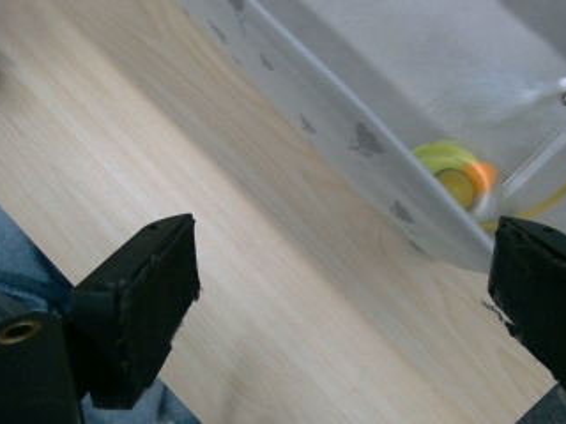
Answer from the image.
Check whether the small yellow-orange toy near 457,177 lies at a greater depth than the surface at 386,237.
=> nope
